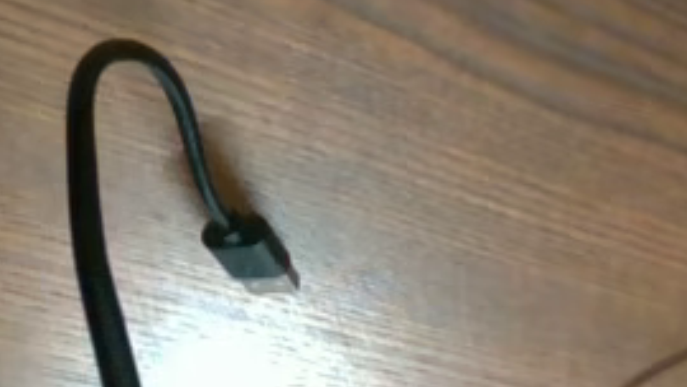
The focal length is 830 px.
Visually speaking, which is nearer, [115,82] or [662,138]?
[115,82]

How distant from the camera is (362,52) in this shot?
0.618 ft

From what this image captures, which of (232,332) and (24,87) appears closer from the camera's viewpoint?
(24,87)

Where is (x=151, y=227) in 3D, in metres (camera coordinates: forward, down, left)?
(0.182, 0.008, 0.043)

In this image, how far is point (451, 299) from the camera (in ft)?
0.737

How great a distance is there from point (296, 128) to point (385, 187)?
0.093ft

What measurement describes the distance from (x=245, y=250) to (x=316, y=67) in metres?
0.044

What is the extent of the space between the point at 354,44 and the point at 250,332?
0.239 feet

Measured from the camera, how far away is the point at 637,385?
0.871 feet

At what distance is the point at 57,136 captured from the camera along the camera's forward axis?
0.166 meters

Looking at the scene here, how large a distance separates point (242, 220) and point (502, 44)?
0.234 feet

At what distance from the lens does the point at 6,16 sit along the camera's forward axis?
0.153 meters

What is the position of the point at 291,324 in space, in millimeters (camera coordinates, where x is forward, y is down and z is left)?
(207, 33, 13)

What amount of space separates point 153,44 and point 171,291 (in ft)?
0.191

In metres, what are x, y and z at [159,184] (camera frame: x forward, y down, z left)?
(0.179, -0.002, 0.041)

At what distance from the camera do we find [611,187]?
232mm

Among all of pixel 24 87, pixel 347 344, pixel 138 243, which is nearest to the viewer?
pixel 24 87

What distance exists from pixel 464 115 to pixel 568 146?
0.032 m

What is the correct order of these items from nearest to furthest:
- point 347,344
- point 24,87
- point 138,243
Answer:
point 24,87
point 138,243
point 347,344

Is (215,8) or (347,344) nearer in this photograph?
(215,8)

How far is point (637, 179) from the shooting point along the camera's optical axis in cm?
23.4

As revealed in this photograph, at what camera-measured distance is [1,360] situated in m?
0.178

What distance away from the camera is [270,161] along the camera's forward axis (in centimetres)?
18.9
